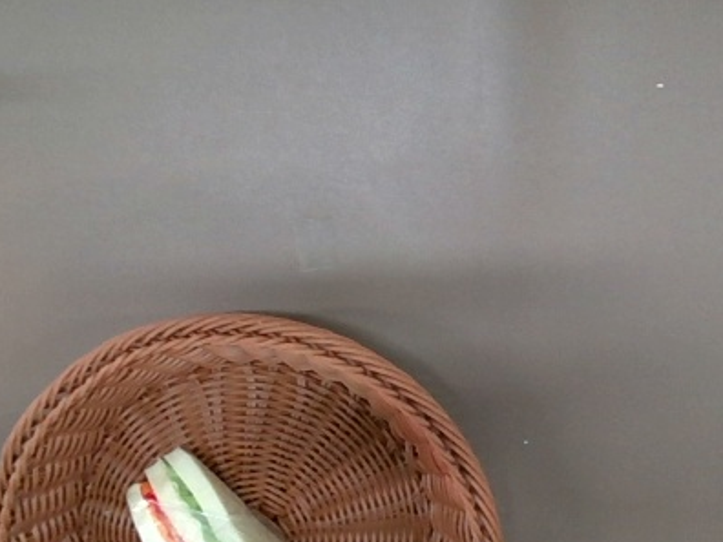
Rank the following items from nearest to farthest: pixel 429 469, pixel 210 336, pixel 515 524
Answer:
pixel 210 336 → pixel 429 469 → pixel 515 524

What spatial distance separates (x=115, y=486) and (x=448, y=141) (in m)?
0.29

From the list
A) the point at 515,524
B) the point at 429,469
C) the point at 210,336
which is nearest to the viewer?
the point at 210,336

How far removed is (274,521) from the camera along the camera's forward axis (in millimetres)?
428

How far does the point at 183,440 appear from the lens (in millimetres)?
424

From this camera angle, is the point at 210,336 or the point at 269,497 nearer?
the point at 210,336

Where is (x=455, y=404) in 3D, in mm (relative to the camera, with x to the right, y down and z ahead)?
(58, 83, 433)

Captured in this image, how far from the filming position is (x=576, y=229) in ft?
1.38

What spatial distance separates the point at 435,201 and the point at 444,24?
0.10 metres

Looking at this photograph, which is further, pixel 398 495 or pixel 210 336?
pixel 398 495

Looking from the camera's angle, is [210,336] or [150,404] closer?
[210,336]

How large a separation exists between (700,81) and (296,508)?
34.3 centimetres

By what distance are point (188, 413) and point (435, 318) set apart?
160mm

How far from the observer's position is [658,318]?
424 mm

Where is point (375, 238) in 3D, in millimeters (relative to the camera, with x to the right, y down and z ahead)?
(8, -19, 425)

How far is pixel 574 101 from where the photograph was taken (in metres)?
0.41

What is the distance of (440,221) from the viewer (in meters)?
0.42

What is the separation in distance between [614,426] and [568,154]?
0.17m

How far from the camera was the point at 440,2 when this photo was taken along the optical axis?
16.15 inches

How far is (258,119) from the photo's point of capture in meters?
0.42

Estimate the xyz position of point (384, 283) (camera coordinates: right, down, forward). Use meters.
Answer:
(0.013, 0.008, 0.428)

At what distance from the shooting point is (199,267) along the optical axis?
0.43 metres

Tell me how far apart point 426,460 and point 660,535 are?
16.4 cm
